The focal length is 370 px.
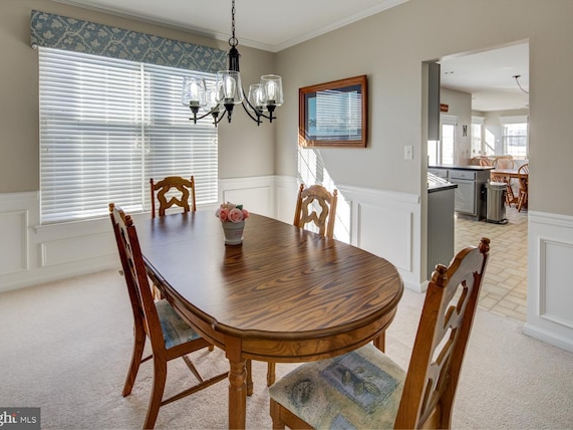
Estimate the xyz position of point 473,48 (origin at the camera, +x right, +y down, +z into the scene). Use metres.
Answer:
(1.35, -1.20, 2.68)

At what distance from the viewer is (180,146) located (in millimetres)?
4139

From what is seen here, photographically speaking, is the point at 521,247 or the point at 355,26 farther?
the point at 521,247

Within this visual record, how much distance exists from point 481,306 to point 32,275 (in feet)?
12.7

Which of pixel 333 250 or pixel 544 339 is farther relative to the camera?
pixel 544 339

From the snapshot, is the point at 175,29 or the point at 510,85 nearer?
the point at 175,29

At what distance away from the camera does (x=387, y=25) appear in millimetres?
3276

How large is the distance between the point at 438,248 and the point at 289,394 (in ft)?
8.75

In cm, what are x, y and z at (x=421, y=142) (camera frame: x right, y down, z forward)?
(114, -61, 312)

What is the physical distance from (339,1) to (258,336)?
3106 mm

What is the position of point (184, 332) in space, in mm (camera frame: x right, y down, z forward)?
(-462, 528, 1696)

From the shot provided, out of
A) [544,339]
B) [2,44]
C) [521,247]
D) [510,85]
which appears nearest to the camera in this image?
[544,339]

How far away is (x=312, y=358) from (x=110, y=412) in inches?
48.9

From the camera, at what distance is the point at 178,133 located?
162 inches

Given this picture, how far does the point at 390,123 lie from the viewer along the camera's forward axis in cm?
335

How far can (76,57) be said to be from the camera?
3388 millimetres

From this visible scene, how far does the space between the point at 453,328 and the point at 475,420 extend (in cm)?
101

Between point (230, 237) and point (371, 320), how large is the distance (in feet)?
3.38

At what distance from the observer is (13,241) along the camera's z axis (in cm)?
324

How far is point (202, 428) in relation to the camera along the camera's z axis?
5.60 ft

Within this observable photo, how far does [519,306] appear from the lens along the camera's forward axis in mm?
2999

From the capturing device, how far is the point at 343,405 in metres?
1.18

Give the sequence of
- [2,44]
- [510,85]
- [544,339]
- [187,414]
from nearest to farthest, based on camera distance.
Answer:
[187,414] → [544,339] → [2,44] → [510,85]
